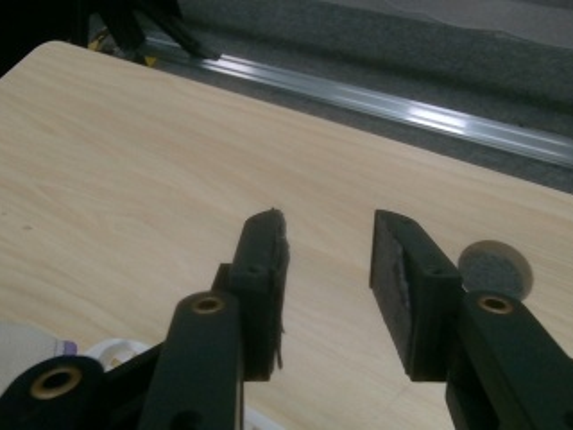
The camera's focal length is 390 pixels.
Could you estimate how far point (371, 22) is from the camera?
The distance between the lens and point (371, 22) is 1.37 meters.
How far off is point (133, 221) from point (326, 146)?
Point (326, 146) and point (133, 221) sit about 0.18 meters from each other.
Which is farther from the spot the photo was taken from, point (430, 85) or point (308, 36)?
Of the pair point (430, 85) and point (308, 36), the one farther out is point (308, 36).
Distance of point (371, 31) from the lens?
Relative to the camera, point (371, 31) sits at a depth of 1.35 meters.
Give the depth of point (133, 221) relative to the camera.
In camera coordinates, point (133, 221) has a depth of 0.33 meters.
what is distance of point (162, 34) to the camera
The photo places point (162, 34) at a depth of 1.42 meters.
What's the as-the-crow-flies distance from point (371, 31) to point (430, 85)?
In the real scene, point (371, 31) and point (430, 85) are separated by 0.32 meters, point to point.
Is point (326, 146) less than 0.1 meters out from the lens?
No
